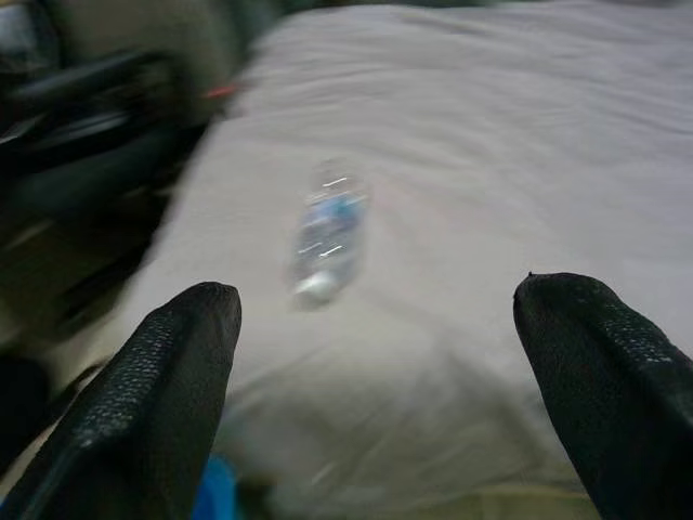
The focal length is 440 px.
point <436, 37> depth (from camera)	90.3 cm
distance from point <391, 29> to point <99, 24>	57.8 cm
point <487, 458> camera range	41.3 cm
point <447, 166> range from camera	57.5 cm
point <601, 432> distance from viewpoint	7.0 cm
